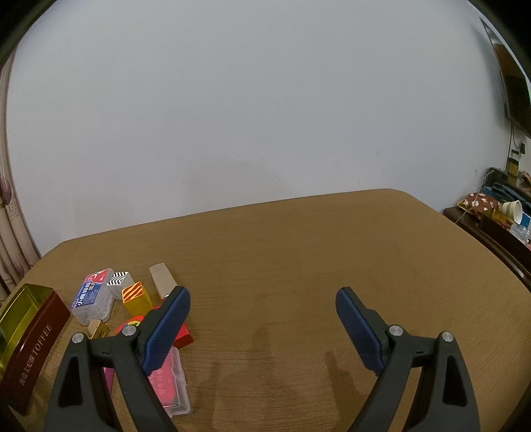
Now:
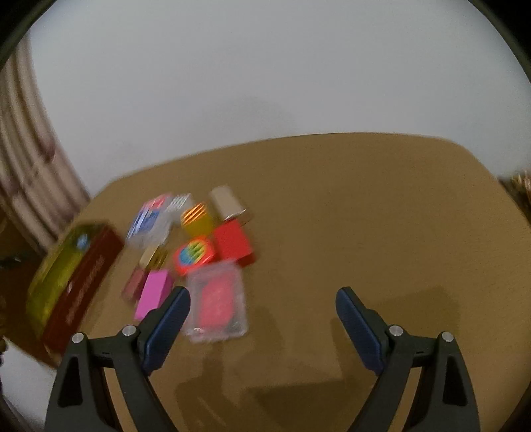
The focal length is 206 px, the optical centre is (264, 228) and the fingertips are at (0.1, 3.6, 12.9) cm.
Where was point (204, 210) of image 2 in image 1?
[141, 289]
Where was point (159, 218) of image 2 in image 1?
[101, 292]
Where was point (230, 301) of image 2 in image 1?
[172, 381]
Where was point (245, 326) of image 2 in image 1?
[187, 405]
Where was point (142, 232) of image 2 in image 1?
[86, 305]
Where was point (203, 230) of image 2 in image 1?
[142, 308]
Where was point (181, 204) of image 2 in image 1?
[120, 281]
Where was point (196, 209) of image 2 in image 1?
[134, 288]
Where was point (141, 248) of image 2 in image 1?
[85, 320]
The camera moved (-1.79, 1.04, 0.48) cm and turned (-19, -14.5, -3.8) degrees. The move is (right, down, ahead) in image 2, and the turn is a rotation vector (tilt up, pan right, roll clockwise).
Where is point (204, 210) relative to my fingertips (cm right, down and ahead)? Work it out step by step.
In image 1: (141, 289)
Lens distortion: too large to triangulate
Depth ~ 26.1 cm
Right of the camera ~ -7.9 cm
Down from the camera ~ -2.4 cm
From the fingertips = (right, down, depth) - fingertips = (-7.9, -2.4, 26.1) - (0.1, 3.6, 12.9) = (-8.0, -6.0, 13.2) cm
Between the fingers? no
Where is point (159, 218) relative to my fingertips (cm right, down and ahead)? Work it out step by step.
In image 1: (101, 292)
Lens distortion: too large to triangulate
Depth ~ 29.7 cm
Right of the camera ~ -16.7 cm
Down from the camera ~ -1.6 cm
From the fingertips = (right, down, depth) - fingertips = (-16.7, -1.6, 29.7) - (0.1, 3.6, 12.9) = (-16.8, -5.2, 16.8) cm
Between the fingers? no
